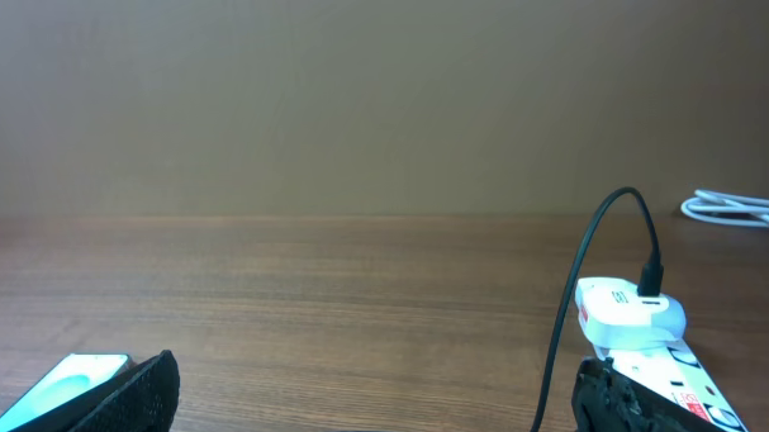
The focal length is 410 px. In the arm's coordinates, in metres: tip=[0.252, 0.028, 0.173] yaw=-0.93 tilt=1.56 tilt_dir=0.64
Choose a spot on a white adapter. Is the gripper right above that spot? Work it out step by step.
White adapter: pixel (630, 322)
Spot straight below the gripper: below the picture
Error right in the picture: about 0.175 m
Error up in the picture: about 0.173 m
Picture right, in the arm's axes = (cos(yaw), sin(yaw)) = (cos(-0.93), sin(-0.93)) = (0.598, -0.802)
Picture up, in the arm's axes = (-sin(yaw), cos(yaw)) = (0.802, 0.598)
Move = error right * picture right + error up * picture up = 0.175 * (0.598, -0.802) + 0.173 * (0.802, 0.598) = (0.243, -0.037) m
New position = tip + move = (0.252, 0.028) + (0.243, -0.037) = (0.495, -0.009) m
Length of the move = sqrt(0.243^2 + (-0.037)^2) = 0.246 m
Lined up (within 0.02 m)? 0.246 >= 0.02, so no
